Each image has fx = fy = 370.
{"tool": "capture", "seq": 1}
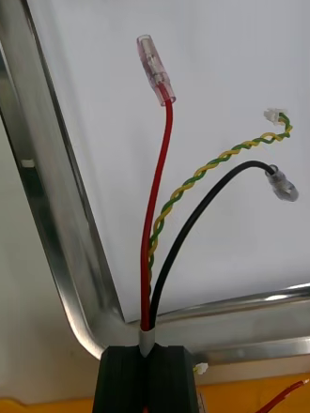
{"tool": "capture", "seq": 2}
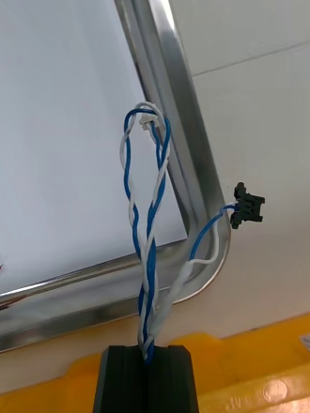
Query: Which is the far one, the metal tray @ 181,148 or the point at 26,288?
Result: the point at 26,288
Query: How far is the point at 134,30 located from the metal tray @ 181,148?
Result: ~7.5 cm
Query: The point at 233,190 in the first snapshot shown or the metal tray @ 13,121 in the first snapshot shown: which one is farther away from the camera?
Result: the point at 233,190 in the first snapshot shown
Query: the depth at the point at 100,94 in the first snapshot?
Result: ~20.2 cm
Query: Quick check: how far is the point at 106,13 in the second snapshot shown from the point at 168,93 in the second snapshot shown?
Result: ~6.4 cm
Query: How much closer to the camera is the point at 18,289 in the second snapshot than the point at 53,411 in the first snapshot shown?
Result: 3.9 cm
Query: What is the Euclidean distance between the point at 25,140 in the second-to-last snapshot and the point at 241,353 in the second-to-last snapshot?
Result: ~16.4 cm
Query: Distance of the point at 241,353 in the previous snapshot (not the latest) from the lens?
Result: ~21.3 cm
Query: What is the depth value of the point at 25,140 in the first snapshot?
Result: ~18.4 cm
